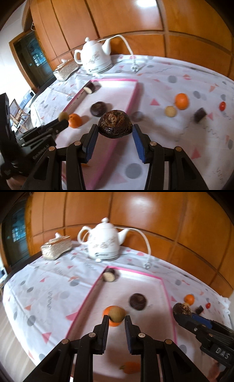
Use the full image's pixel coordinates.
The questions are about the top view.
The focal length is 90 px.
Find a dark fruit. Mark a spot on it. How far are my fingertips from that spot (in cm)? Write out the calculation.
Where the fingertips would meet: pixel (115, 126), depth ≈ 12.9 cm
Dark fruit: pixel (115, 125), depth ≈ 11.2 cm
Forward = object depth - fingertip depth = 11.2 - 12.9 = -1.7 cm
Right of the fingertips ≈ -0.1 cm
Down from the fingertips ≈ -0.6 cm
Distance = √(forward² + right² + down²) = √((-1.7)² + (-0.1)² + (-0.6)²) = 1.8 cm
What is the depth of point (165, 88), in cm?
24.5
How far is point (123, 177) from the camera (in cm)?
11.9
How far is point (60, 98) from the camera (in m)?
0.384
